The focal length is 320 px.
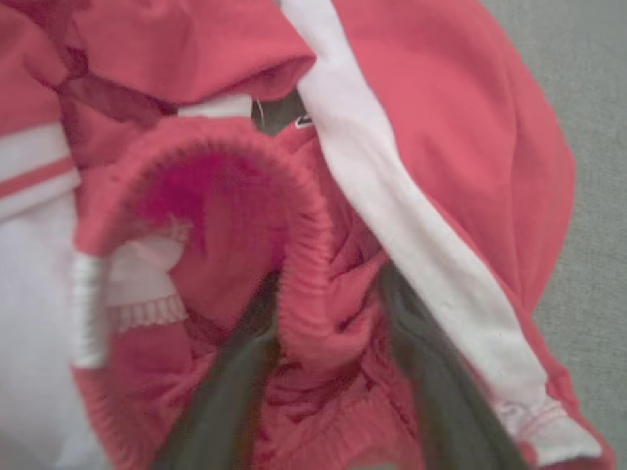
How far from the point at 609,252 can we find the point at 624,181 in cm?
3.8

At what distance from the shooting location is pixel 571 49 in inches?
6.18

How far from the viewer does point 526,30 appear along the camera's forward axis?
6.15 inches

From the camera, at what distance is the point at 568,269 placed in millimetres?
128

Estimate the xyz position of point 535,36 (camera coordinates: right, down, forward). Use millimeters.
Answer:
(113, -102, 156)

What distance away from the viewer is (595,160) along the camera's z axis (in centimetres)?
14.1

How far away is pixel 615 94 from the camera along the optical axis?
15.2cm

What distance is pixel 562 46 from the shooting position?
15.7cm

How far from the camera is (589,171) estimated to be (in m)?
0.139

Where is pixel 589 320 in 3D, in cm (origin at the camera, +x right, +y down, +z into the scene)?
(11.8, 3.6, 12.4)

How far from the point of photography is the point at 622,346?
4.85 inches

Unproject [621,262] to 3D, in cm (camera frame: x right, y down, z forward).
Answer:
(13.9, 1.2, 13.1)

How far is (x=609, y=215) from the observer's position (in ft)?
0.443
